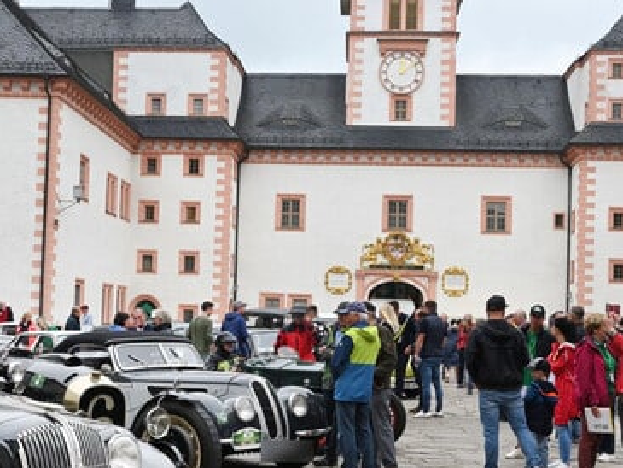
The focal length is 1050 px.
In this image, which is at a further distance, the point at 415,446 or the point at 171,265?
the point at 171,265

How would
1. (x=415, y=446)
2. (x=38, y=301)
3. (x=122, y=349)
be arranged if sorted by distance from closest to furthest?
1. (x=122, y=349)
2. (x=415, y=446)
3. (x=38, y=301)

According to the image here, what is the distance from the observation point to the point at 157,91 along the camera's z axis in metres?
41.4

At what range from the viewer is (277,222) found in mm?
41029

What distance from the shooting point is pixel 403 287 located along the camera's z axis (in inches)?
1600

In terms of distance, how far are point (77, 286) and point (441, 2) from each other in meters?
20.0

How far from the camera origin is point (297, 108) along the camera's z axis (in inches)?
1706

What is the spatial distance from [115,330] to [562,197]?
31.5m

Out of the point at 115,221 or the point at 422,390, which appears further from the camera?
the point at 115,221

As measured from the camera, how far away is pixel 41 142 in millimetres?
29100

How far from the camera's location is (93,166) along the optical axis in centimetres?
3357

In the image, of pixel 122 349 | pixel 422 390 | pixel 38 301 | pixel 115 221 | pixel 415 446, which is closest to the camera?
pixel 122 349

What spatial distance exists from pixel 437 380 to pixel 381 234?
21729 mm

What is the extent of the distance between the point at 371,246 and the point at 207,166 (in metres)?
7.00

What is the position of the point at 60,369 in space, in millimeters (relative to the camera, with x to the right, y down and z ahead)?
(-2654, 1436, 11002)

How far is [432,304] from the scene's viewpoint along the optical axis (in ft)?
56.2

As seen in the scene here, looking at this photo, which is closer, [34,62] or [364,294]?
[34,62]

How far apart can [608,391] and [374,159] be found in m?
30.5

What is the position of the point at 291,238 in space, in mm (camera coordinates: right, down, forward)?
(-810, 176, 40934)

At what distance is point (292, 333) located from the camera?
16657 millimetres

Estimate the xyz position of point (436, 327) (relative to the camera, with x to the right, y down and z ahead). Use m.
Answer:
(2.09, 1.57, 17.61)

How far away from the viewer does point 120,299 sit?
38.5 metres

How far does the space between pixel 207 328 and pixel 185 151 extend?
914 inches
